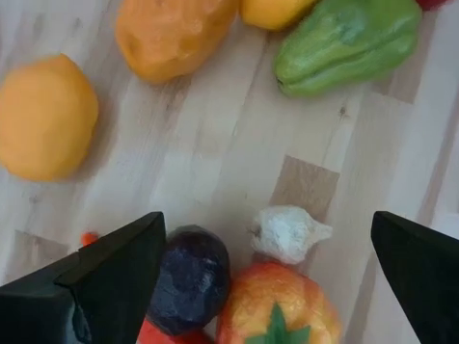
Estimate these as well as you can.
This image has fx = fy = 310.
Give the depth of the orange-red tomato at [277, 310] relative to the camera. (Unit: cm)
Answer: 18.1 cm from the camera.
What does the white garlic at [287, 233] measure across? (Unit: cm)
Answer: 4.8 cm or so.
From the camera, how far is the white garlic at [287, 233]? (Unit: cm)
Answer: Its depth is about 20.3 cm.
